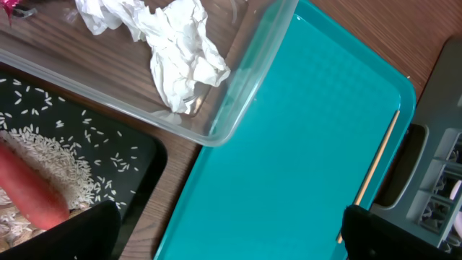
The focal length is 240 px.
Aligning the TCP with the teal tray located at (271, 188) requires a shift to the right.
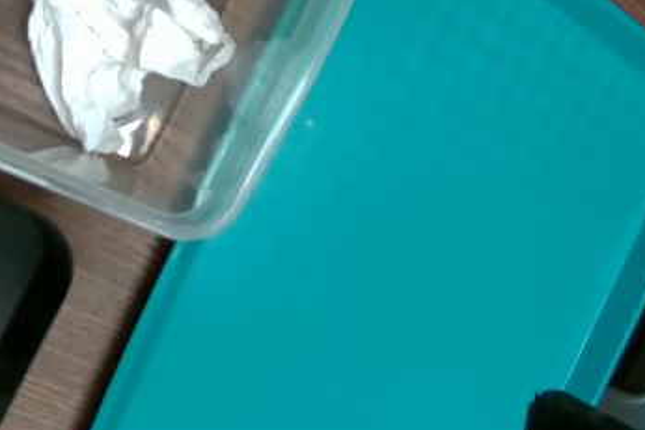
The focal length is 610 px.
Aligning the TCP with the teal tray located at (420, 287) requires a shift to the right.
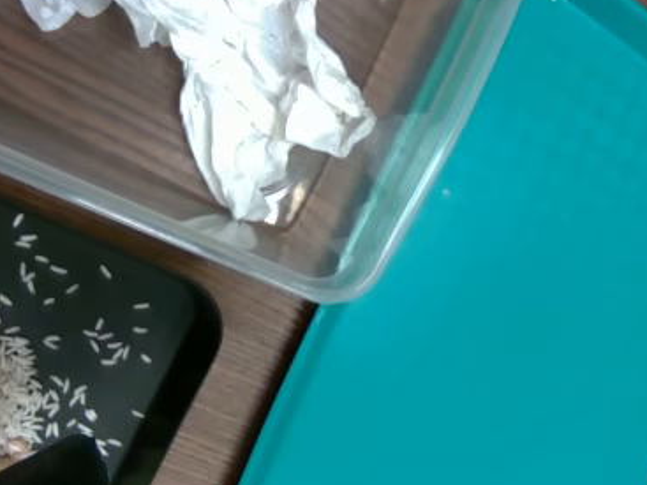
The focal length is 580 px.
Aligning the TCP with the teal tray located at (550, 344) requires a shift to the right.
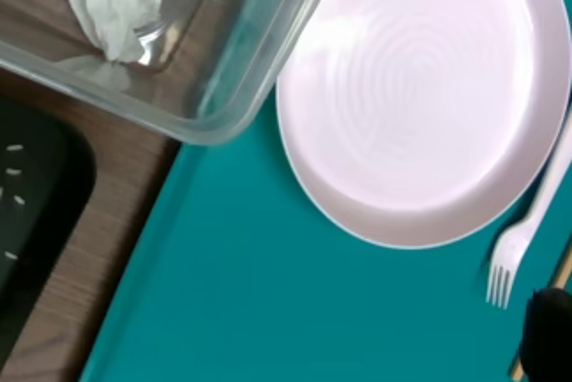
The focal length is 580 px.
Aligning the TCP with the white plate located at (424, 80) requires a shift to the right.
